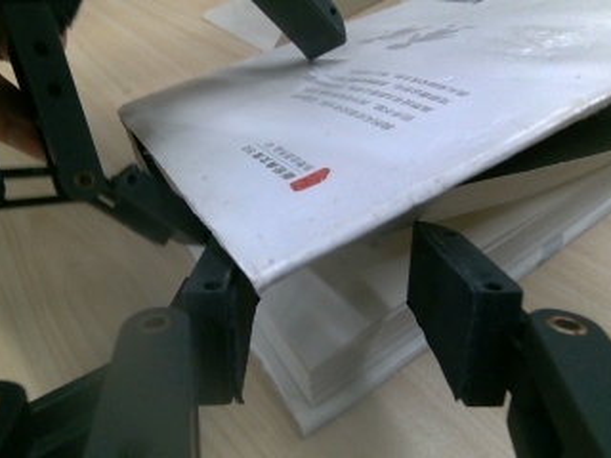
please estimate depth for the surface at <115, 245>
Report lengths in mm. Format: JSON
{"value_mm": 179}
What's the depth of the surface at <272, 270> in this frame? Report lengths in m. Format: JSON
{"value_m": 0.066}
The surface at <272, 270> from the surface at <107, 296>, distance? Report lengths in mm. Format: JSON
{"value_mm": 123}
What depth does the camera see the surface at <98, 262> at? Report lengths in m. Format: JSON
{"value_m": 0.173}
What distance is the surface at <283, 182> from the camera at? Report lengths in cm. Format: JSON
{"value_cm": 8.4}
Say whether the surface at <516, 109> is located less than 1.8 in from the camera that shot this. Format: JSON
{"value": false}
